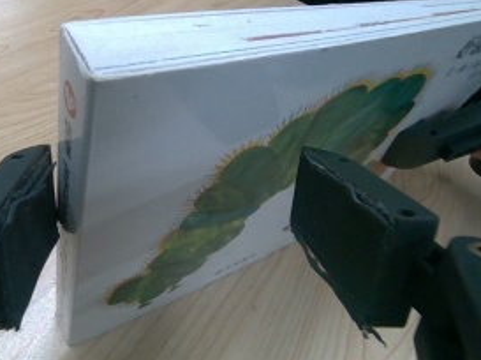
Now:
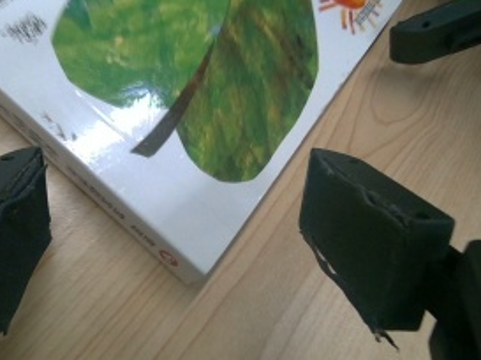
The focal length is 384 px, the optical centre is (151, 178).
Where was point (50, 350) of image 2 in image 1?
out of view
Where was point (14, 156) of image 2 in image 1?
on the gripper
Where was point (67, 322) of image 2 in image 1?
out of view
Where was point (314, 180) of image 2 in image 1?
on the gripper
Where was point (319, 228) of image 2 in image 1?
on the gripper
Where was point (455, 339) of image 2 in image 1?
on the gripper
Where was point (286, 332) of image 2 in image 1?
out of view
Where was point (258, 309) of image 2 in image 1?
out of view
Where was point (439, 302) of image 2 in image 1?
on the gripper
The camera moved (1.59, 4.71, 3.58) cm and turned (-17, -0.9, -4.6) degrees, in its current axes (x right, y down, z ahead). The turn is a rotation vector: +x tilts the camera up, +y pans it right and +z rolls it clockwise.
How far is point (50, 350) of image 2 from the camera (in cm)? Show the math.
Match in image 1: out of view, so can't triangulate
Depth ~ 10.3 cm
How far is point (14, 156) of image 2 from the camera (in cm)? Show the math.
Match in image 1: it moves with the camera, so can't triangulate
Depth ~ 9.3 cm
